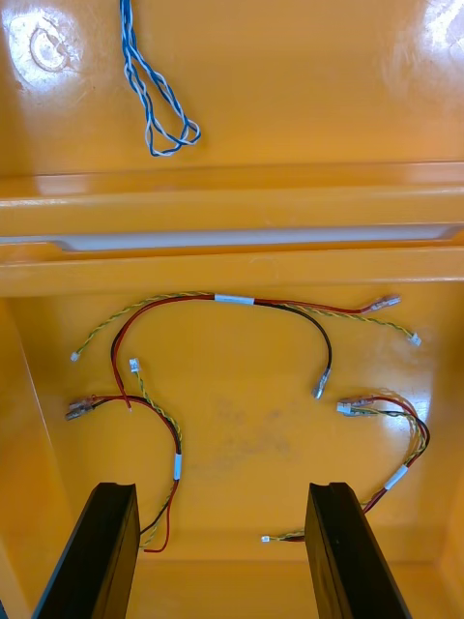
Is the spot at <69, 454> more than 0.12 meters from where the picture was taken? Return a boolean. True
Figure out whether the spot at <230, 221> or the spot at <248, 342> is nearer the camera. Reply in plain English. Should be the spot at <230, 221>.
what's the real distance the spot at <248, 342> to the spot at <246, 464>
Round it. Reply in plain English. 0.10 meters
